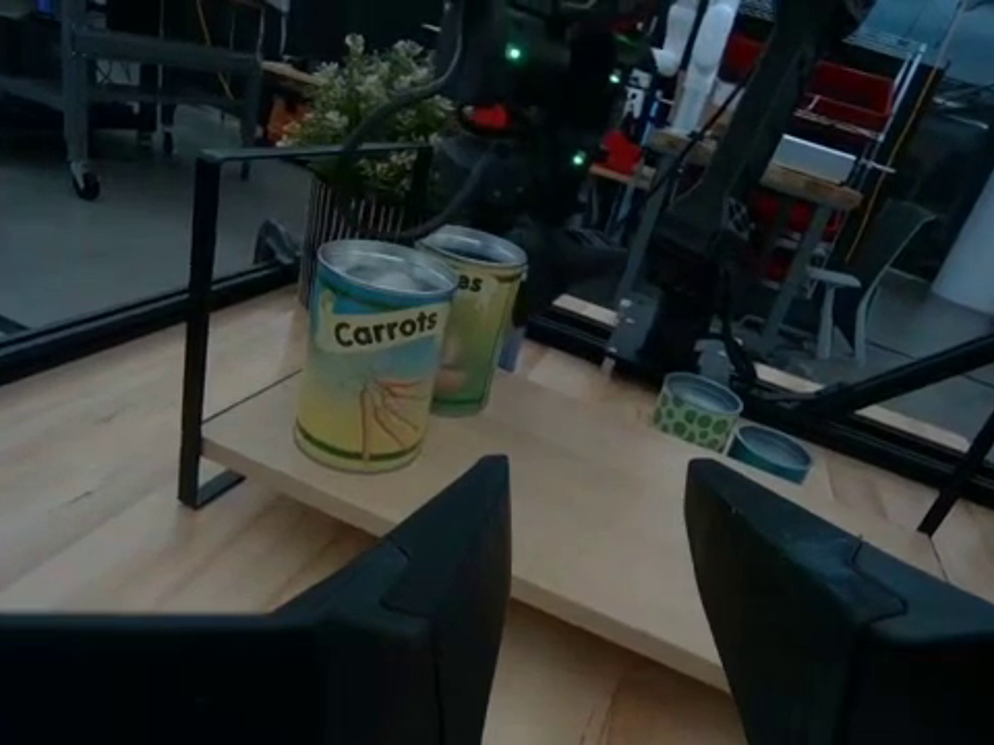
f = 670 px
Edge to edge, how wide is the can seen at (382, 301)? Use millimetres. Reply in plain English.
The real width of the can seen at (382, 301) is roughly 63 mm.
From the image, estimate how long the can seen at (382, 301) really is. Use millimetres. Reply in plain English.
The real-world length of the can seen at (382, 301) comes to approximately 113 mm.
